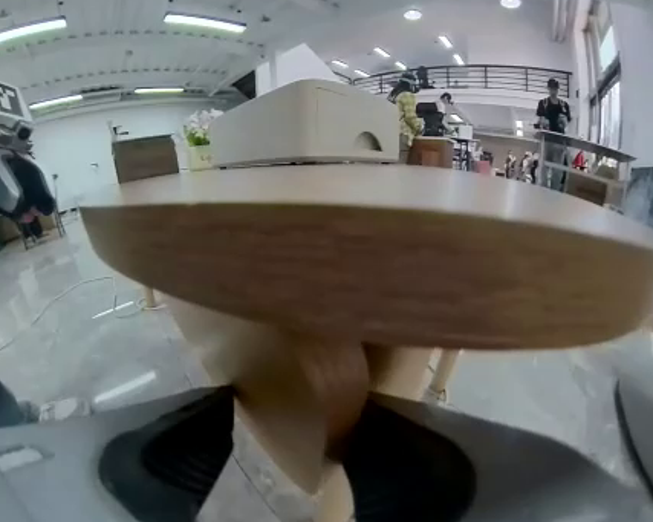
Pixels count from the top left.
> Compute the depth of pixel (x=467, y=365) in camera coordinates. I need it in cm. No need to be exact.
Estimated at 60 cm.
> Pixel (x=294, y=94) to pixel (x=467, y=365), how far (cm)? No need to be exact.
I get 74 cm.
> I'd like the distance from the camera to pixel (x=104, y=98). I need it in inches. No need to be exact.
I'd estimate 126 in.
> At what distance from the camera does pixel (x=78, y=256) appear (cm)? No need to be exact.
Maybe 117 cm.
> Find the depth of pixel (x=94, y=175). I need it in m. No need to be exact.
3.50 m.
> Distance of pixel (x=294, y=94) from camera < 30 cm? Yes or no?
yes
